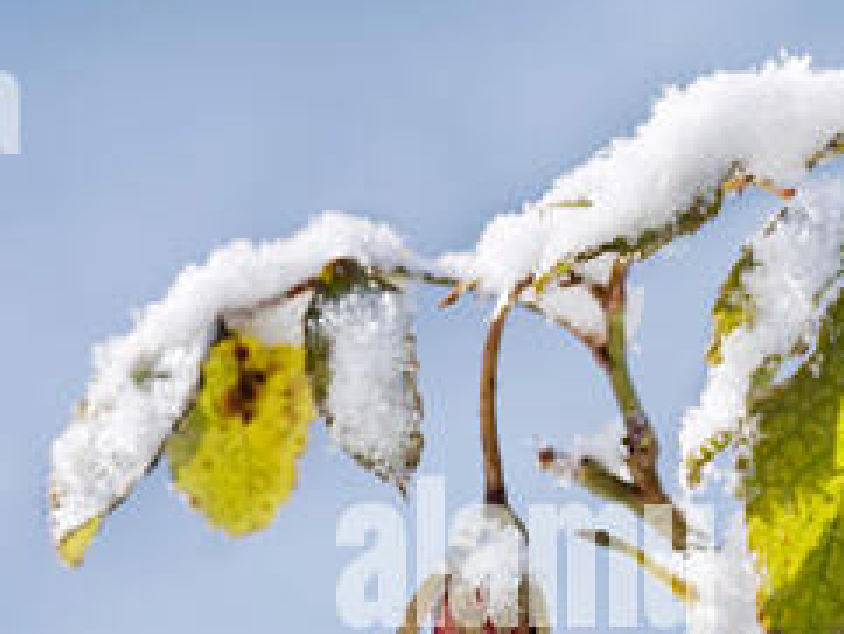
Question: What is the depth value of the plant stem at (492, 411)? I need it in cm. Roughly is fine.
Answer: About 32 cm

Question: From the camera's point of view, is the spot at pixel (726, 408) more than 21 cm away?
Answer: Yes

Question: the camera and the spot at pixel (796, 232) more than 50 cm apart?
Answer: No

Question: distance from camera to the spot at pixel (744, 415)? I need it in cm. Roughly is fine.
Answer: About 26 cm

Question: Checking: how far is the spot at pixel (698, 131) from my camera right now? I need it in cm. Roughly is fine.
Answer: About 27 cm

